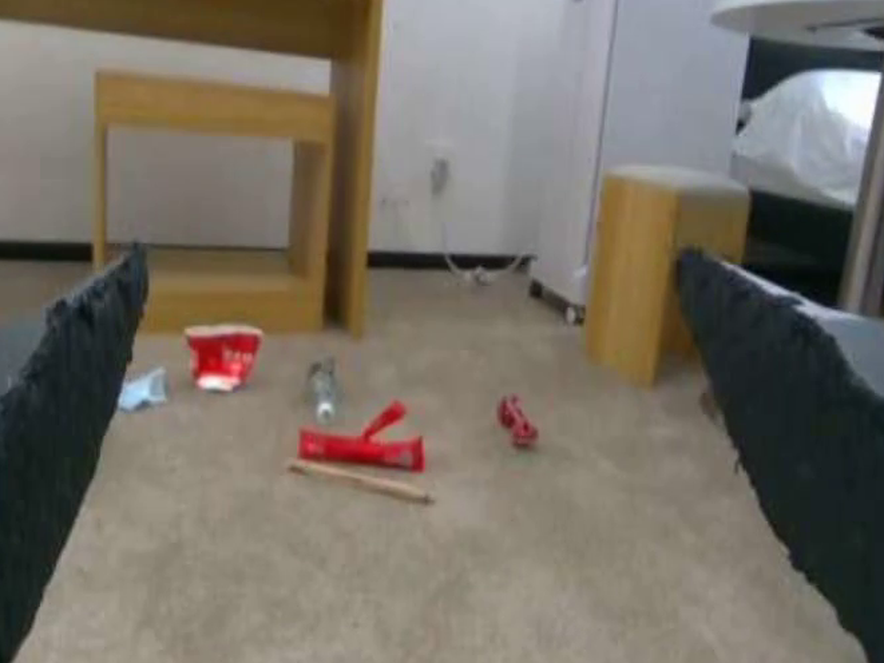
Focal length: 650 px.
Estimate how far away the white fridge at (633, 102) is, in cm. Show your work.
Actual span ≈ 56.7 cm
Endpoints: (553, 89), (736, 119)
Span in pixels = sqrt((736 - 553)^2 + (119 - 89)^2) = 185 px
Depth = focal length * actual span / span in pixels = 650 * 56.7 / 185 = 199.2 cm
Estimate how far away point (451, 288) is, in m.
2.230
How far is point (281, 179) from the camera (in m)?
2.203
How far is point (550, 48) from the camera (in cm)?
243.0
